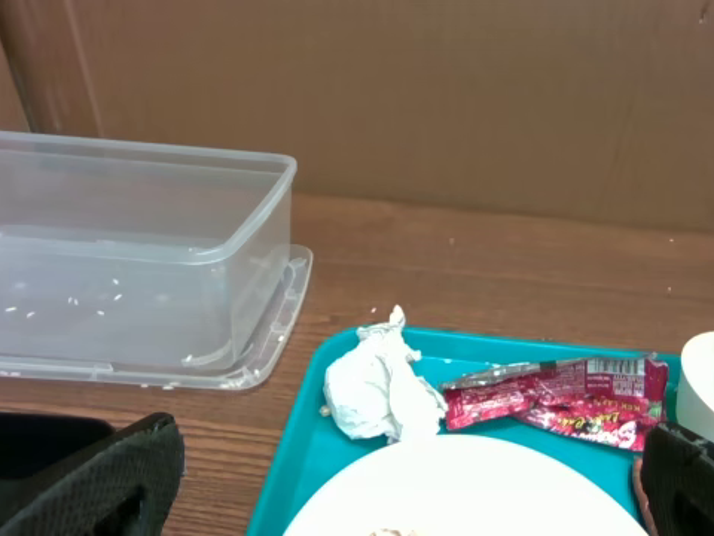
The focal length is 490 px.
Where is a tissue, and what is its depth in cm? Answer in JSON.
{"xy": [386, 402], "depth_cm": 28.5}
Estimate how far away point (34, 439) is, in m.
0.245
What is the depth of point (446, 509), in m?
0.250
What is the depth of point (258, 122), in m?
0.574
